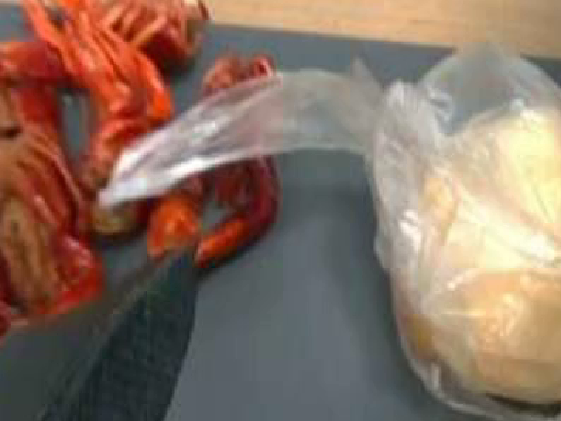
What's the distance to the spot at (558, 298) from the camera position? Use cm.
19.8
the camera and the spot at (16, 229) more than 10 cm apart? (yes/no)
Yes.
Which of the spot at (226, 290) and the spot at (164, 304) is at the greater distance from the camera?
spot at (226, 290)
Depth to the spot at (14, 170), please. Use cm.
25.6
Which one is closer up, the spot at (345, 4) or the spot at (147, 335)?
spot at (147, 335)
